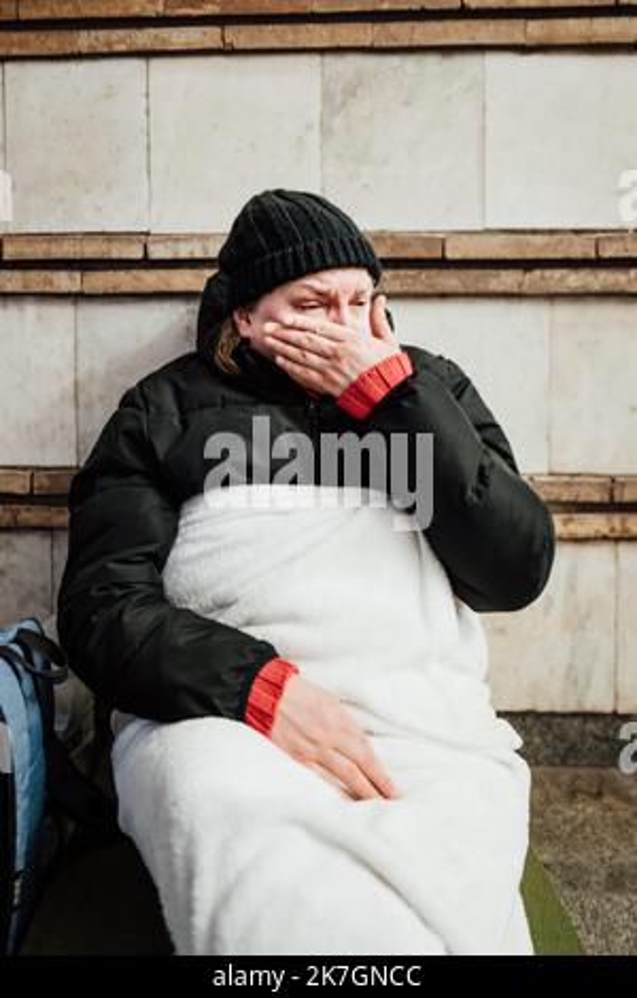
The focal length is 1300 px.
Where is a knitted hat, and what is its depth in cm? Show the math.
Pixel: (281, 251)
Edges: (202, 294), (349, 217)
Span in pixels = √((349 − 202)² + (294 − 217)²) = 166 px
Real span ≈ 22.4 cm
Depth = focal length × real span ÷ span in pixels = 1300 × 22.4 ÷ 166 = 175.4 cm
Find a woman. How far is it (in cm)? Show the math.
Pixel: (306, 616)
Edges: (268, 196), (338, 948)
Span in pixels = √((338 − 268)² + (948 − 196)²) = 755 px
Real span ≈ 95.4 cm
Depth = focal length × real span ÷ span in pixels = 1300 × 95.4 ÷ 755 = 164.3 cm
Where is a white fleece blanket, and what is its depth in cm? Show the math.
Pixel: (279, 807)
Edges: (291, 489), (364, 952)
Span in pixels = √((364 − 291)² + (952 − 489)²) = 469 px
Real span ≈ 54.7 cm
Depth = focal length × real span ÷ span in pixels = 1300 × 54.7 ÷ 469 = 151.6 cm
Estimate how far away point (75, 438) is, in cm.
213.9
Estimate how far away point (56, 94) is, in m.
2.105
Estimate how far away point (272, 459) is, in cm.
176.4
